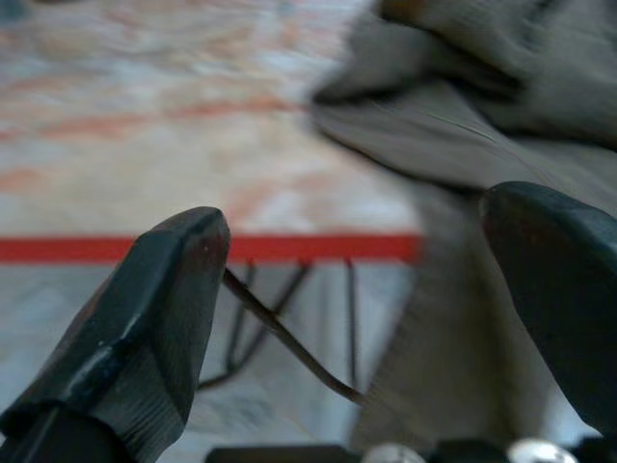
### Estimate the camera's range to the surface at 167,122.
24.4 centimeters

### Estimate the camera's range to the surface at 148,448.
6.2 centimeters

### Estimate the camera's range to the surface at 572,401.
7.0 centimeters

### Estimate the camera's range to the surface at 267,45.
37.1 centimeters

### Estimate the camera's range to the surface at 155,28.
49.6 centimeters

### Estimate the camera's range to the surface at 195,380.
7.4 centimeters

